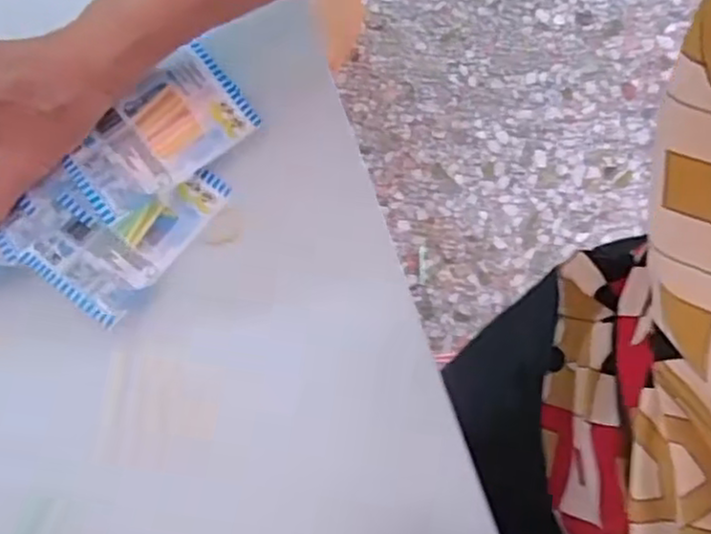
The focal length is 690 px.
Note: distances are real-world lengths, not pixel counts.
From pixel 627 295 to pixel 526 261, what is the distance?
66.4 centimetres

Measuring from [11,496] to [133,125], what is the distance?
0.21 metres

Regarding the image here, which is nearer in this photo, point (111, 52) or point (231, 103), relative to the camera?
point (111, 52)

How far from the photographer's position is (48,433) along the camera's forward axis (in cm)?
39.3

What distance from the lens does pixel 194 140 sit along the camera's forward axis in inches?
15.02

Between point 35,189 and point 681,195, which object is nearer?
point 681,195

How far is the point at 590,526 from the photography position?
416 mm

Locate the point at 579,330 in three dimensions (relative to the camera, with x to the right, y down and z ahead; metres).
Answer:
(0.153, 0.043, 0.472)

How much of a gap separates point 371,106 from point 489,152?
20.2 cm

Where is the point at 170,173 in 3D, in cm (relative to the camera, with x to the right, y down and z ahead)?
(-10.1, -5.1, 37.7)

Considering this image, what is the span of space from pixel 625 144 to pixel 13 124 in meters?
0.95

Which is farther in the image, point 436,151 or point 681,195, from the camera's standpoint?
point 436,151

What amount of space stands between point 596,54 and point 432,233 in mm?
396

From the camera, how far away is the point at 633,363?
0.36 metres

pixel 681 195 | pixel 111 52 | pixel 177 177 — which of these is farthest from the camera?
pixel 177 177

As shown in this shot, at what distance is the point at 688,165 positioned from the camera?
234 mm

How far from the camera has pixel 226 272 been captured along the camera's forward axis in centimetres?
40.1

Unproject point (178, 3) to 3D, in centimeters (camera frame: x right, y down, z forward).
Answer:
(-8.6, -12.8, 33.7)

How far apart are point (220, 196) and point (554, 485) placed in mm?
283

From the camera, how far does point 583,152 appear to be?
1077mm

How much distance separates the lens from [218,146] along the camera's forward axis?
385 millimetres

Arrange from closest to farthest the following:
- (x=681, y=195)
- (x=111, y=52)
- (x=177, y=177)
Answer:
1. (x=681, y=195)
2. (x=111, y=52)
3. (x=177, y=177)

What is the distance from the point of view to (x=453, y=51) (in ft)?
3.68
